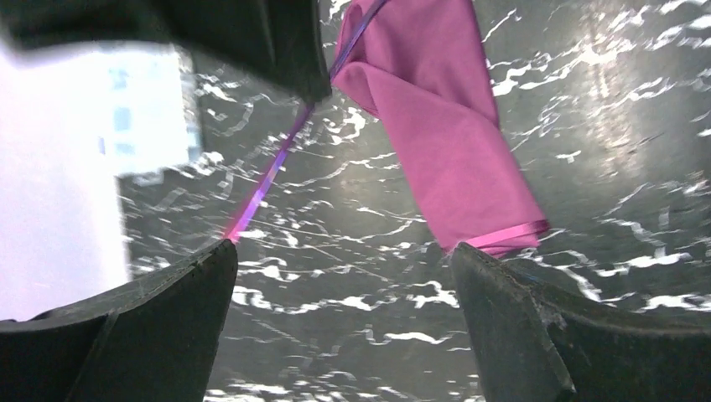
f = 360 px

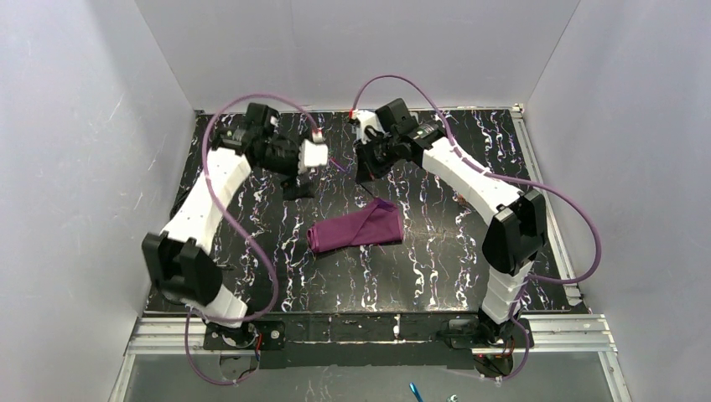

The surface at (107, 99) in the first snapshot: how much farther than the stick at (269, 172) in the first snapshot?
Around 8.3 cm deeper.
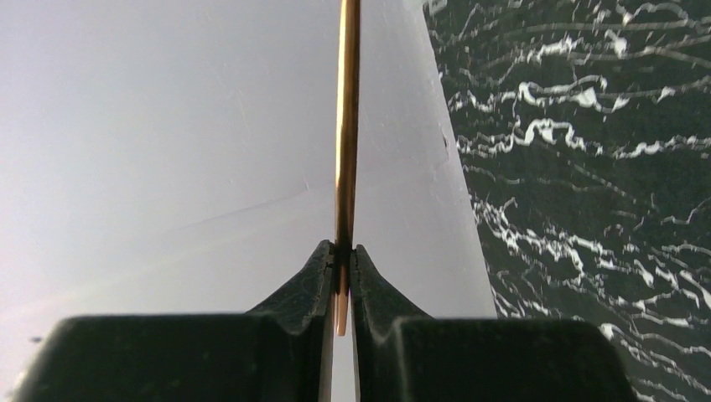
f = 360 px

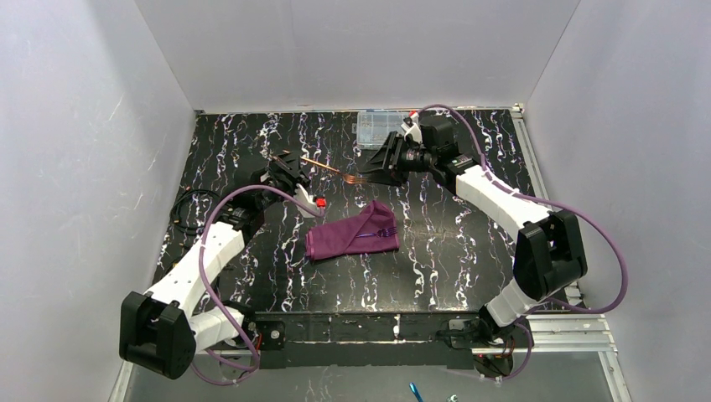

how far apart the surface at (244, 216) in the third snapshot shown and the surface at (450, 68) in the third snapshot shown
It's about 35.8 cm.
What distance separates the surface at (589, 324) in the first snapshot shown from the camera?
Maybe 6.7 cm.
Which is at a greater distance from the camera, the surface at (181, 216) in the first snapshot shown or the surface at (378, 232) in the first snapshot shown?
The surface at (181, 216) in the first snapshot shown is more distant.
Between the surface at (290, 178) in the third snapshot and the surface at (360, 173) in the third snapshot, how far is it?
About 10.6 cm, straight-line.
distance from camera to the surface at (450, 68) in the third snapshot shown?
Estimated at 48.9 cm.
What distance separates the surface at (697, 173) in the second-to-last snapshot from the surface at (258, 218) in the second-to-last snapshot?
Around 47.7 cm, point to point.
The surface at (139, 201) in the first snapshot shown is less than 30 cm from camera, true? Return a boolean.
false
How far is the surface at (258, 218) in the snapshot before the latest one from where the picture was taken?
54.1 cm or so.
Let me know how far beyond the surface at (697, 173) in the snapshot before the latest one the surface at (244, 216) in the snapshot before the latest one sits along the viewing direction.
Around 29.9 cm, I think.
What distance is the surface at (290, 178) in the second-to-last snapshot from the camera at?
Close to 53.9 cm.
